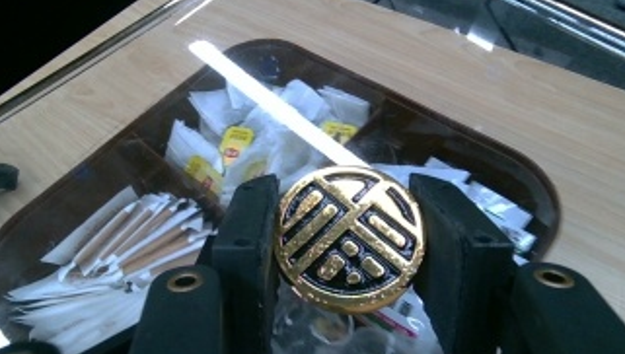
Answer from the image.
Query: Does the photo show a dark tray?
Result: yes
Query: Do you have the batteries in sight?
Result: no
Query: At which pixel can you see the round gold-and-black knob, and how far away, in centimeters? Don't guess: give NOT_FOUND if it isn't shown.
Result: x=347, y=240, 9.1 cm
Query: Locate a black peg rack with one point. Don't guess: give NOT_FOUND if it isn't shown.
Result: NOT_FOUND
